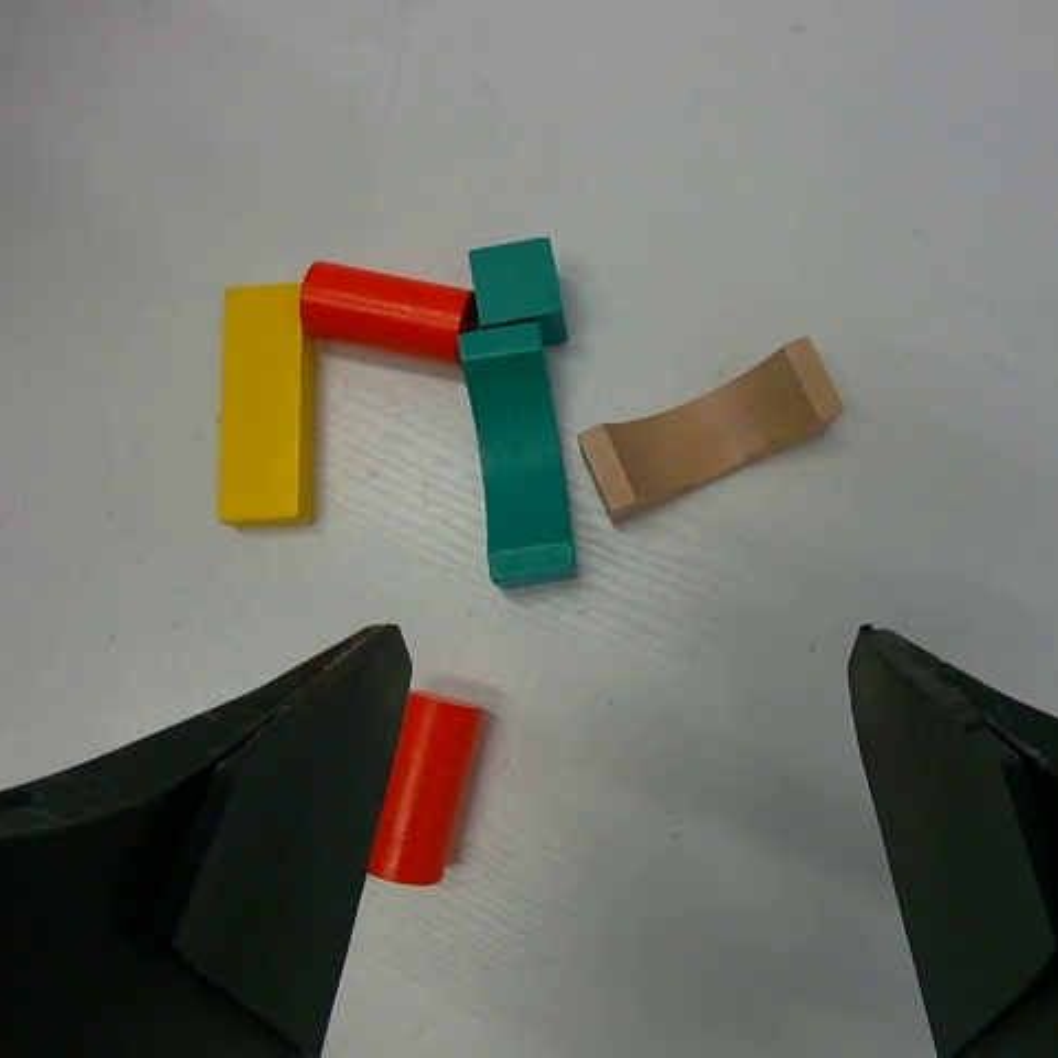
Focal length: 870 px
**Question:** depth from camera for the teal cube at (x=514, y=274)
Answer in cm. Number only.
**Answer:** 25.8

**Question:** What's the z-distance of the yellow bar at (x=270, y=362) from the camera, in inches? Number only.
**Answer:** 10.4

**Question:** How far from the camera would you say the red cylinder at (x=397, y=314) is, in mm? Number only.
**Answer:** 258

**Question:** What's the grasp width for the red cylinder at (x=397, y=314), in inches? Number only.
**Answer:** 0.9

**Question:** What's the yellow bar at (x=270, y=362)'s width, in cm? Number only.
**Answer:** 2.7

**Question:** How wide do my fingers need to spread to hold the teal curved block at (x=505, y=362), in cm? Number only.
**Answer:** 2.4

